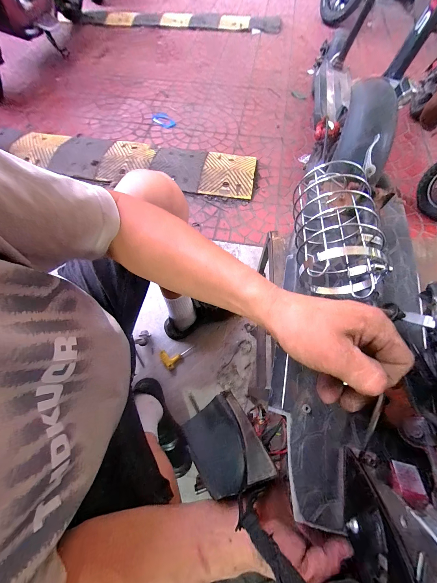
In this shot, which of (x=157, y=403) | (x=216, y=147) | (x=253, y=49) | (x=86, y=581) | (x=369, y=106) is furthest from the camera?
(x=253, y=49)

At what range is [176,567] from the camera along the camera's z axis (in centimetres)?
26.3

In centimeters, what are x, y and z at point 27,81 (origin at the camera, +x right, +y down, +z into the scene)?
(-116.2, -128.1, 138.0)

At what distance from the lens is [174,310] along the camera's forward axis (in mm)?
667

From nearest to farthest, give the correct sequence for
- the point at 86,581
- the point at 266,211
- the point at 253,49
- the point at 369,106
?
the point at 86,581, the point at 369,106, the point at 266,211, the point at 253,49

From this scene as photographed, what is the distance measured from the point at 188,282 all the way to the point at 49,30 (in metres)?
2.423

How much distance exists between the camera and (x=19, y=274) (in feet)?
0.688

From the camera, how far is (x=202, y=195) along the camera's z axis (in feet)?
3.375

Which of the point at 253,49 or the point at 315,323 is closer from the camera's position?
the point at 315,323

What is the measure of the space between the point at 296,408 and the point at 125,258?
0.306m

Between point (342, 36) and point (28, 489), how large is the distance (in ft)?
6.424

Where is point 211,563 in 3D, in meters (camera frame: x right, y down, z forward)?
(-0.008, 0.321, 0.268)

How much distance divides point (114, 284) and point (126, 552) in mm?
391

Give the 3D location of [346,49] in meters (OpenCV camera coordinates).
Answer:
(0.648, -1.229, 1.150)

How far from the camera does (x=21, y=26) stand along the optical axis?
140.3 cm

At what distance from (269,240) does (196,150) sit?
93.1cm

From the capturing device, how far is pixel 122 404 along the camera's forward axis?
1.351 ft

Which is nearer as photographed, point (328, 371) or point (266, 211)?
point (328, 371)

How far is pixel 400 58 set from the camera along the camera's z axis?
698 mm

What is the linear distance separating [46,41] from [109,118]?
0.902 m

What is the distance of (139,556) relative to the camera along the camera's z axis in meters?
0.268

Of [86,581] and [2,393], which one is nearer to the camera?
[2,393]

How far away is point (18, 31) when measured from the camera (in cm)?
144.4
